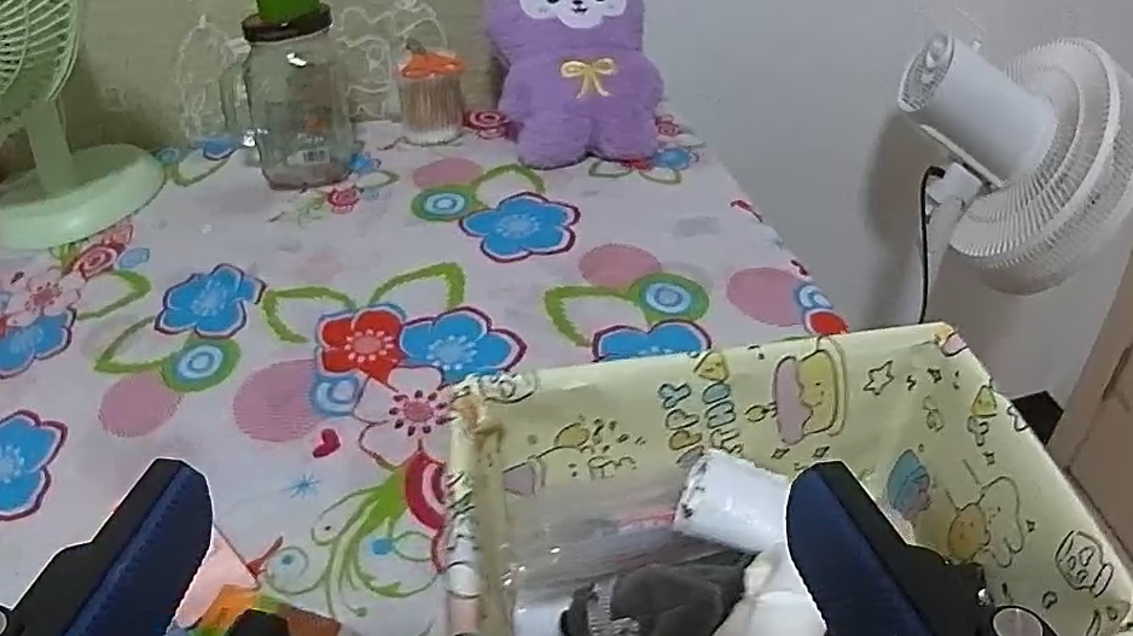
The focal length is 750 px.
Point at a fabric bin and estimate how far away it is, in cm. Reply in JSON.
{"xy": [908, 407], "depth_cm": 26.6}
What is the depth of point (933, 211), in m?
0.676
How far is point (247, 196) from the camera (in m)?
0.595
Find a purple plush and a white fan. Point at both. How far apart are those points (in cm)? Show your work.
Purple plush: pixel (565, 10), depth ≈ 58.6 cm
White fan: pixel (1049, 135), depth ≈ 58.4 cm
Gap in the image plane ≈ 49.9 cm
Depth gap = 58.6 - 58.4 = 0.2 cm
Straight-line distance = √(gap in the image plane² + depth gap²) = √(49.9² + 0.2²) = 49.9 cm
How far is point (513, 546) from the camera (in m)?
0.262
